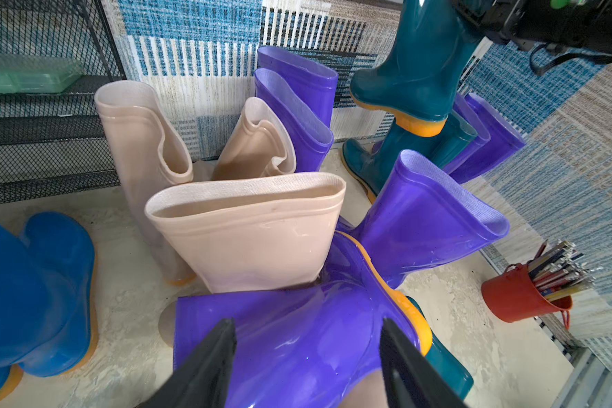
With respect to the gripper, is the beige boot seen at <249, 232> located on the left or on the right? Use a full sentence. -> The lateral correction needed for the beige boot seen at <249, 232> is to the left.
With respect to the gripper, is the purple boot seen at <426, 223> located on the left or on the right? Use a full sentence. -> The lateral correction needed for the purple boot seen at <426, 223> is to the right.
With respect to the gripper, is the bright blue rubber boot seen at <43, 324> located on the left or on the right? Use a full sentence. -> The lateral correction needed for the bright blue rubber boot seen at <43, 324> is to the left.
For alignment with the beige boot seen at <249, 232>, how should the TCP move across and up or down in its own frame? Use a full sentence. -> To line the gripper up with the beige boot seen at <249, 232> in its own frame, it should move 52 millimeters to the left and 27 millimeters down.
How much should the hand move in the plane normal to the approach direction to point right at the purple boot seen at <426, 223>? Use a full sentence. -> Aligning the claw with the purple boot seen at <426, 223> in the gripper's own frame takes 173 millimeters to the right and 93 millimeters down.
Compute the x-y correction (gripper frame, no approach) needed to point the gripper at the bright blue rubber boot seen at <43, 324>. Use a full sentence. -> The alignment correction needed for the bright blue rubber boot seen at <43, 324> in the end effector's frame is 266 millimeters to the left and 121 millimeters down.
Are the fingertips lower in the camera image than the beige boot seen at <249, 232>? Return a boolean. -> True.
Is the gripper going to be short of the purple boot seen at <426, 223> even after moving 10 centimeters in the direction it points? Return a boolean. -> true
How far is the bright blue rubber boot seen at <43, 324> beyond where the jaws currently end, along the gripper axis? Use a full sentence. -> Moving straight along its axis, the tool tip reaches the level of the bright blue rubber boot seen at <43, 324> after 90 millimeters.
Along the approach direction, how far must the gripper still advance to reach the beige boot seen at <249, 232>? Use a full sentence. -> Only counting the approach direction, the beige boot seen at <249, 232> is forward of the fingertip plane by 106 millimeters.
